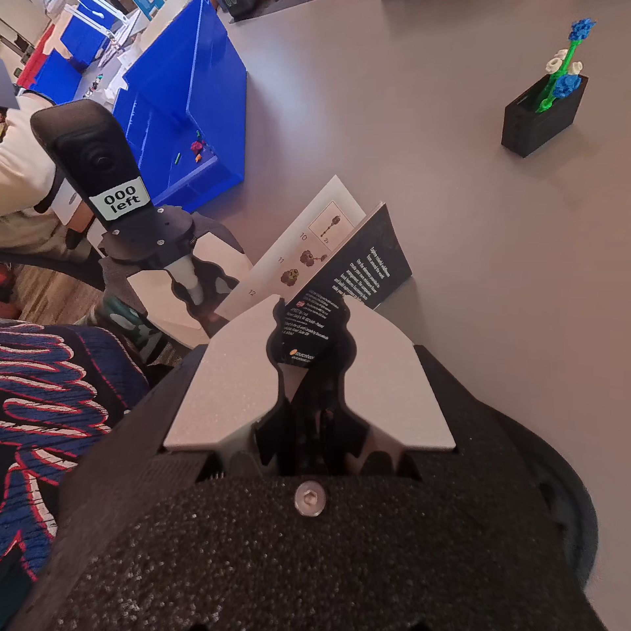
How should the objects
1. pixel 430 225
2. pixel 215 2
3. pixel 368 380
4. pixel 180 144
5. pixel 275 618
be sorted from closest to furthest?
pixel 275 618
pixel 368 380
pixel 430 225
pixel 180 144
pixel 215 2

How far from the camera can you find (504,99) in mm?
223

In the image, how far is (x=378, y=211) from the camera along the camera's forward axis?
0.133 m

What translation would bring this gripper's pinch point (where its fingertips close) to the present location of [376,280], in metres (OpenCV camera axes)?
(0.044, -0.017, 0.040)

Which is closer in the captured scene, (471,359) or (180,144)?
(471,359)

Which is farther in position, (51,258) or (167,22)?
(51,258)

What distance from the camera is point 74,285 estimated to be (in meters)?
2.630

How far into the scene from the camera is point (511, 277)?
18.4 cm

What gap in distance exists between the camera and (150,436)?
0.064 m

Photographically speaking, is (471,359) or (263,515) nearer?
(263,515)

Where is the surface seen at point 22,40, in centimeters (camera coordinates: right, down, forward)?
(-394.9, -370.6, 356.4)

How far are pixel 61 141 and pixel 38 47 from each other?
6.818 feet

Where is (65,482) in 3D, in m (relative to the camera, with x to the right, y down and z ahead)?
(-0.169, 0.113, 0.179)

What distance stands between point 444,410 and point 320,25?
1.842 feet

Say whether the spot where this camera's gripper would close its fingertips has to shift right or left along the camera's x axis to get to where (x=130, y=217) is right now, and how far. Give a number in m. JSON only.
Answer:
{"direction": "left", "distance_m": 0.158}

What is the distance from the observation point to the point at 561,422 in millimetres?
152

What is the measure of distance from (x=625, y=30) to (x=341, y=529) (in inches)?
14.17

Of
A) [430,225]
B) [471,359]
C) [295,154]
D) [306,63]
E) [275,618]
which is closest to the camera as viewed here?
[275,618]

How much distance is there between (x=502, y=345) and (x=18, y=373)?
0.362 meters

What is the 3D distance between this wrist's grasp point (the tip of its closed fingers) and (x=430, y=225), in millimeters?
144

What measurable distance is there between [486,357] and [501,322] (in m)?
0.026

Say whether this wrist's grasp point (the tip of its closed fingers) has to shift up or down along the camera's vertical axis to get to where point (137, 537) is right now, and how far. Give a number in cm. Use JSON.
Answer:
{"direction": "down", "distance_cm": 4.5}

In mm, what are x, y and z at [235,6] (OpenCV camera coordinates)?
(-161, -622, 534)

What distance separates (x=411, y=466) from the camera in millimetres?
61

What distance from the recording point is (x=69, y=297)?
2.605 meters

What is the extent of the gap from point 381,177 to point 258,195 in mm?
169

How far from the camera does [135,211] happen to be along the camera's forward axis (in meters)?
0.229
